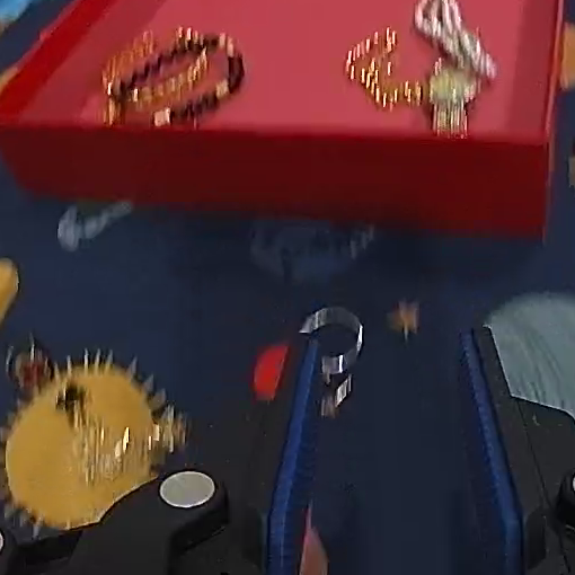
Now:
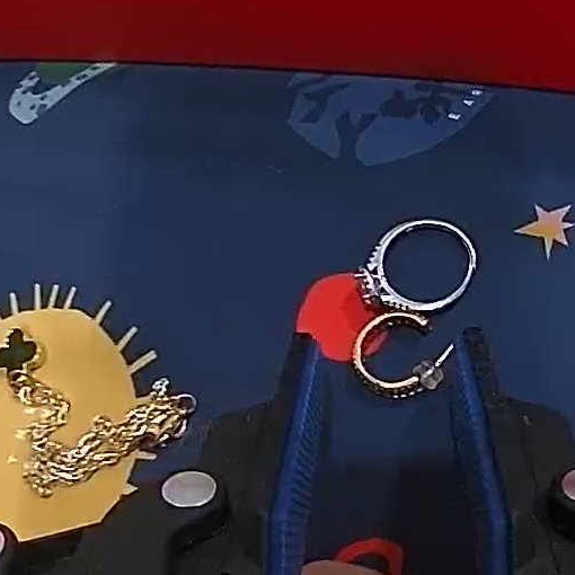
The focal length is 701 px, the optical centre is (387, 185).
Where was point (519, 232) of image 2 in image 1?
[389, 324]
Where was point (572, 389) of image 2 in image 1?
[415, 415]
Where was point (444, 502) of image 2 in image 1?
[337, 480]
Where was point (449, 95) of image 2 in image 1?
[353, 233]
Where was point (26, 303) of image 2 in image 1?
[78, 363]
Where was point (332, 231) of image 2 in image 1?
[275, 322]
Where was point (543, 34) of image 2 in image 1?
[406, 198]
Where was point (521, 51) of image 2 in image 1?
[394, 208]
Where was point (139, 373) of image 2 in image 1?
[154, 409]
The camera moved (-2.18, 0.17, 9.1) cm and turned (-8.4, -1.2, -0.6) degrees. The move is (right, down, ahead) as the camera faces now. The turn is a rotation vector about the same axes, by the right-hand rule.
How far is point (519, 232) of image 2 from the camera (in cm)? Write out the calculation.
In image 1: (389, 324)
Lens distortion: small
Without the rotation = (389, 324) rotated by (8.4, 1.2, 0.6) degrees = (403, 220)
Parallax in x = 403 - 519 = -116 px
Pixels from centre = 403 - 387 = 16 px
Depth = (focal length * move right - pixels from centre * move ahead) / parallax = (701 * (-2.18) - 16 * 9.1) / (-116) = (-1528.18 - 145.6) / (-116) = -1673.78 / (-116) = 14.4 cm
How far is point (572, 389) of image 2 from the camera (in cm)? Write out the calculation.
In image 1: (415, 415)
Lens distortion: too large to triangulate
Estimated depth: about 12.2 cm
